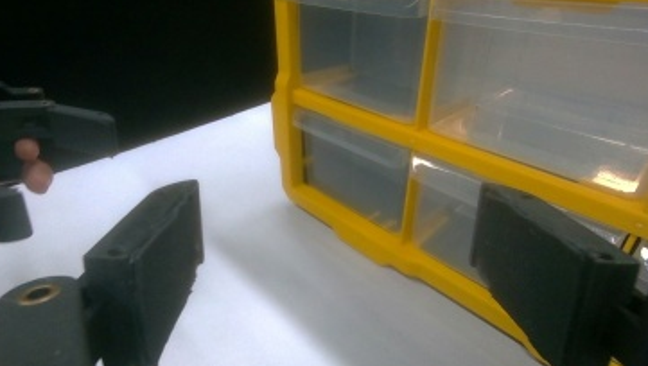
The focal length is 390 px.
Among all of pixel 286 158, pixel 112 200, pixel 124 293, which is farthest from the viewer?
pixel 112 200

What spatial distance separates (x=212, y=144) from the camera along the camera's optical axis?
19.72 inches

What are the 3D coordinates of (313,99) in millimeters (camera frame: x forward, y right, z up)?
(314, -9, 67)

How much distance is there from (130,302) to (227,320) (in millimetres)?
228

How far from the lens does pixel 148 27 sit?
457mm

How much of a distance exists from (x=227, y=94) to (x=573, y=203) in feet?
1.566

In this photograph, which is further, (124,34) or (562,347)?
(124,34)

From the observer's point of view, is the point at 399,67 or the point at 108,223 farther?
the point at 108,223

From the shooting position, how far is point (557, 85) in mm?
196

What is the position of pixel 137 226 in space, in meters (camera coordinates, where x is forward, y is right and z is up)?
(0.071, -0.035, -0.008)

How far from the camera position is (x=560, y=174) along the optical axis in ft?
0.681

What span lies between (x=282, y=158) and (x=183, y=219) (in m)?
0.286

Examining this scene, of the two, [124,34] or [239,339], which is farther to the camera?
[124,34]

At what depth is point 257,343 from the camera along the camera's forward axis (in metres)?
0.259

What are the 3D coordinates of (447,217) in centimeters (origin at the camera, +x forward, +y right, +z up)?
(27.3, 8.4, -2.4)

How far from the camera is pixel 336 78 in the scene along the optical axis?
29.7 cm

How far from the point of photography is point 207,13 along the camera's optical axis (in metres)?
0.499

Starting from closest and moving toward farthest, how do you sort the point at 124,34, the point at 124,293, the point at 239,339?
the point at 124,293 → the point at 239,339 → the point at 124,34

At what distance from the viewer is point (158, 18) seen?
0.462 meters

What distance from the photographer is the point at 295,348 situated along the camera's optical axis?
25.7 cm

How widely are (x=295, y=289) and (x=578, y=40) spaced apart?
0.232 metres

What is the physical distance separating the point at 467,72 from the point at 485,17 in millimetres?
37

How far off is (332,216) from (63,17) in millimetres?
358
